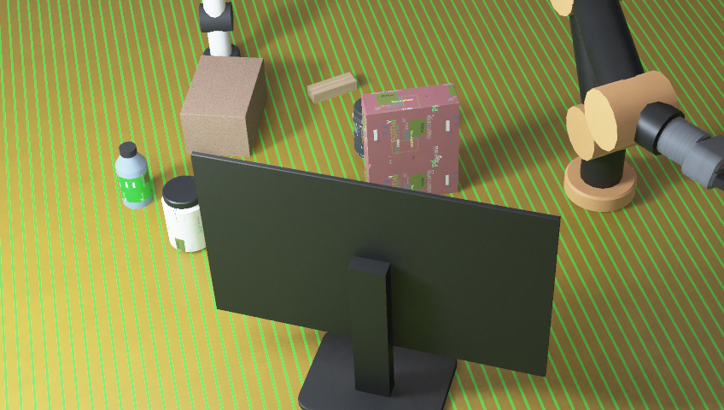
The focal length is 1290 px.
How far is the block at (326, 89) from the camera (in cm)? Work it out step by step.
True size ~ 9.9 cm
Endpoints: (308, 95), (355, 80)
Apparent size = sqrt((355 - 308)**2 + (95 - 80)**2) = 49 px
Distance from the camera = focal length * true size / apparent size = 1290 * 9.9 / 49 = 260.6 cm
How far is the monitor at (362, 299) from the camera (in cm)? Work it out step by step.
True size ~ 51.1 cm
Endpoints: (211, 273), (549, 333)
Apparent size = sqrt((549 - 211)**2 + (333 - 273)**2) = 343 px
Distance from the camera = focal length * true size / apparent size = 1290 * 51.1 / 343 = 192.2 cm
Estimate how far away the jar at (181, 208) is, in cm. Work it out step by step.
True size ~ 13.2 cm
Endpoints: (176, 176), (188, 251)
Apparent size = sqrt((188 - 176)**2 + (251 - 176)**2) = 76 px
Distance from the camera = focal length * true size / apparent size = 1290 * 13.2 / 76 = 224.1 cm
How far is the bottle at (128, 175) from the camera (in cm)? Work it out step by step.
True size ~ 5.5 cm
Endpoints: (117, 178), (148, 171)
Apparent size = sqrt((148 - 117)**2 + (178 - 171)**2) = 32 px
Distance from the camera = focal length * true size / apparent size = 1290 * 5.5 / 32 = 221.7 cm
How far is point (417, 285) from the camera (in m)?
1.822
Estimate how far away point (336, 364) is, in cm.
202.5
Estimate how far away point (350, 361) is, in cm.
202.7
